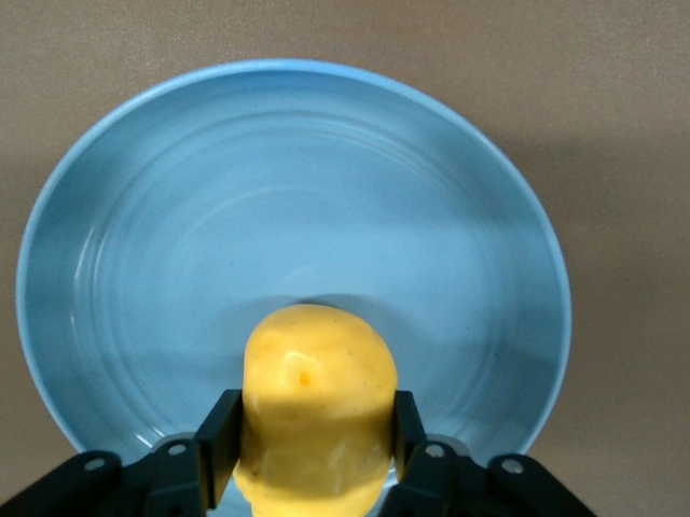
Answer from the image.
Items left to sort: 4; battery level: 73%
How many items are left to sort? 4 items
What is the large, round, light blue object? It is a shallow dish, like a plate or bowl.
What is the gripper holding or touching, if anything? The gripper is holding a yellow, rounded object that looks like a potato.
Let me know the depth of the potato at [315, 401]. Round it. 13 centimeters
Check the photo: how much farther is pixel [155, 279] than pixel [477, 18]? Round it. 2 centimeters
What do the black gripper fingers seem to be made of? Black plastic, with metal screws
